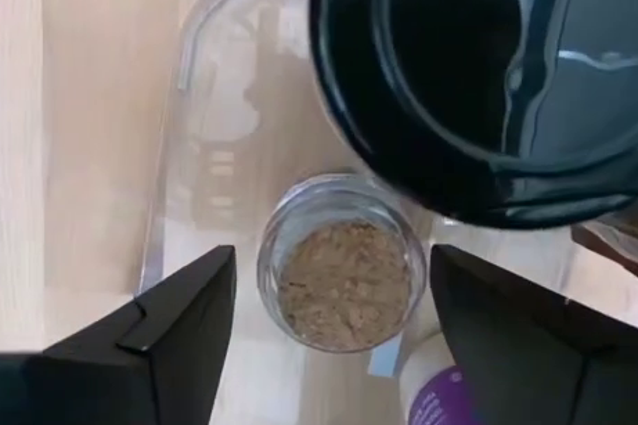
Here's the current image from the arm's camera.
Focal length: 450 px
What is the separation between the fingertips and the open jar at <345, 278>?

1.3 centimeters

What is the separation between the fingertips and the black-lidded jar at <521, 58>?
(A) 3.5 centimeters
(B) 7.6 centimeters
(C) 2.4 centimeters
(D) 5.1 centimeters

(B) 7.6 centimeters

